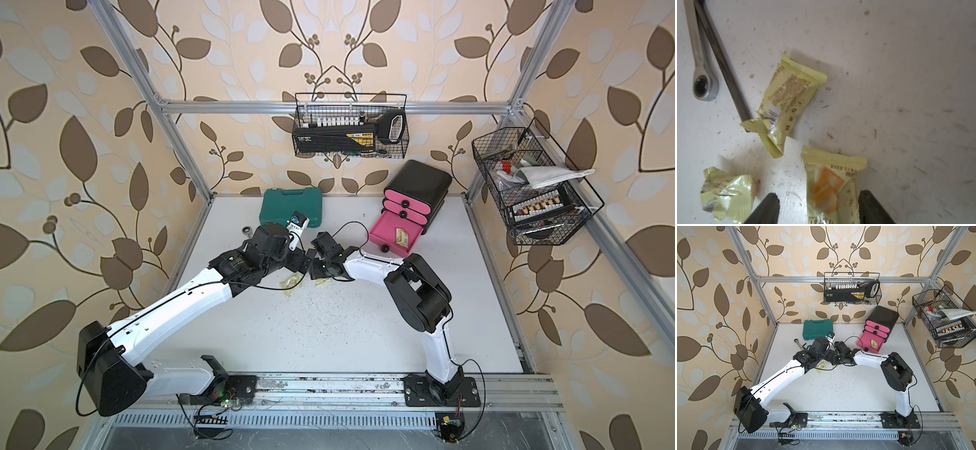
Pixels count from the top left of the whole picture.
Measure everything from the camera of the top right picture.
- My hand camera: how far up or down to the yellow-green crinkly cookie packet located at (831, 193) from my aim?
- up 0.3 centimeters
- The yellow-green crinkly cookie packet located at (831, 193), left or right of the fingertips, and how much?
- right 1.1 centimeters
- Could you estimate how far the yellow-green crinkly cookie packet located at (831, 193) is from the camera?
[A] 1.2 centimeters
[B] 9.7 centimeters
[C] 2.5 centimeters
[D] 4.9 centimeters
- [B]
